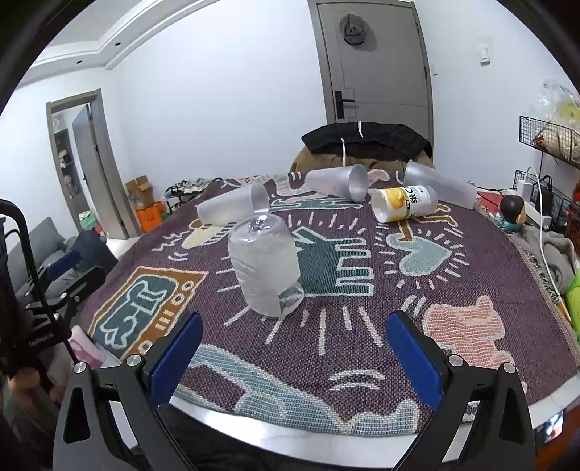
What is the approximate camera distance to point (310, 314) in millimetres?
246

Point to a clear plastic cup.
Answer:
(265, 268)

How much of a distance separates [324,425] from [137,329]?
267mm

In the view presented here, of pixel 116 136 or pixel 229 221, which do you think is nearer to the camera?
pixel 229 221

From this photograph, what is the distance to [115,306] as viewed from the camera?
0.283 metres

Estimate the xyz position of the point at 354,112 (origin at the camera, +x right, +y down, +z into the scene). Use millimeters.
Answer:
(477, -1061, 1461)

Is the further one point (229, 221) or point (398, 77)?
point (398, 77)

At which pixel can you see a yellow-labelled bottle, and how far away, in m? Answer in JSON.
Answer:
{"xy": [404, 203], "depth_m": 0.355}

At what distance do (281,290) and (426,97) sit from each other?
192.2 cm

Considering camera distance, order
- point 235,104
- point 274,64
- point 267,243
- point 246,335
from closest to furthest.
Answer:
point 267,243
point 246,335
point 274,64
point 235,104

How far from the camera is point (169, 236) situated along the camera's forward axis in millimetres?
461

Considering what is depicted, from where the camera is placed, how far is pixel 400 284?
0.852 ft

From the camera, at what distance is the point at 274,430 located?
0.465 feet

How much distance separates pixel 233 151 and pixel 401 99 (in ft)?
4.942

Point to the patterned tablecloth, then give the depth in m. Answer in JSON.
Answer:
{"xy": [363, 326], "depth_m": 0.219}

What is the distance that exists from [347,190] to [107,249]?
1.563 meters

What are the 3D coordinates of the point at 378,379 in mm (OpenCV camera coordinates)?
(77, 118, 167)

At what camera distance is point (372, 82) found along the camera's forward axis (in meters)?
1.277

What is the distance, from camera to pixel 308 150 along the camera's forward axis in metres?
0.787

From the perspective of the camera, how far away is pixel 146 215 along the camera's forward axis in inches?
90.23
